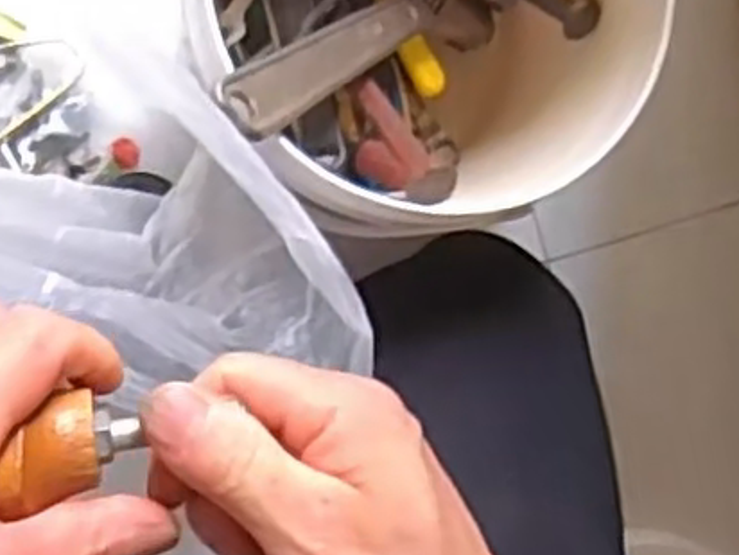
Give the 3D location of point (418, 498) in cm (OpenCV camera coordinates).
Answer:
(1.4, 6.2, 33.2)

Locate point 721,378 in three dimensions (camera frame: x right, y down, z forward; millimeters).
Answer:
(231, 65, 782)

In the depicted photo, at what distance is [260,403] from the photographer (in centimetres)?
34.7

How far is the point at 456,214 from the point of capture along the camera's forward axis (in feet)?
1.786

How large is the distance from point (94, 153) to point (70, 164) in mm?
16

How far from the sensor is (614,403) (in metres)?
0.774

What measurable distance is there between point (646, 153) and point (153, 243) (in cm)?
34.6

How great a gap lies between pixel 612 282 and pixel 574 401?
183 mm

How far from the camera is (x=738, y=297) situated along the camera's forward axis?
0.786 m

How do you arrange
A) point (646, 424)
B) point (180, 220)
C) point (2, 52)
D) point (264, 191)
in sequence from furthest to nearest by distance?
point (646, 424)
point (2, 52)
point (180, 220)
point (264, 191)

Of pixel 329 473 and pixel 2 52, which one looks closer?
pixel 329 473

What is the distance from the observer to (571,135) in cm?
58.1

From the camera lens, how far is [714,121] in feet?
2.515

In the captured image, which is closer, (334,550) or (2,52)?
(334,550)

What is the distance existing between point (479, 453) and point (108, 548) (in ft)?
0.749

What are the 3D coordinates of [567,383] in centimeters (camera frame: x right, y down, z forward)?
(10.2, 5.4, 61.3)

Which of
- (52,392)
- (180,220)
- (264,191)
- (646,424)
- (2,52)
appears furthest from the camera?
(646,424)

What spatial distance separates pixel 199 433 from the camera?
32.8cm

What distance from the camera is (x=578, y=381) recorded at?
628 millimetres

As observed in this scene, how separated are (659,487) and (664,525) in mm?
24

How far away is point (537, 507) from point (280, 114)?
0.681 ft

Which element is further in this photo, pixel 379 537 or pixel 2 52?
pixel 2 52

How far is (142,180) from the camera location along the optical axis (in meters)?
0.678
